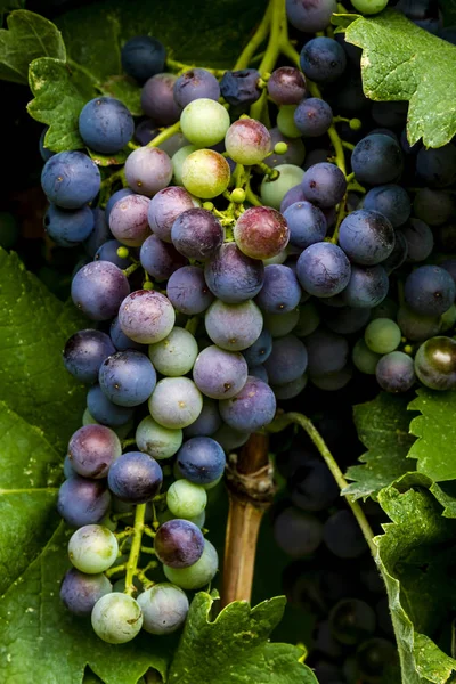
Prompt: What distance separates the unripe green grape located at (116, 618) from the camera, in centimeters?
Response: 33.8 cm from the camera.

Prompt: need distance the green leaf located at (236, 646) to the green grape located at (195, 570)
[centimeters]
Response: Looks like 2.1 cm.

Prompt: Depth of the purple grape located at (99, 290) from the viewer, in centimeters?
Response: About 34.6 cm from the camera.

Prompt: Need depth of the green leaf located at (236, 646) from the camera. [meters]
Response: The green leaf located at (236, 646) sits about 0.348 m away.

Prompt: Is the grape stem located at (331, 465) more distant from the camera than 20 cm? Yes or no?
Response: Yes.

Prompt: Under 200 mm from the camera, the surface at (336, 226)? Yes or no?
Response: No.

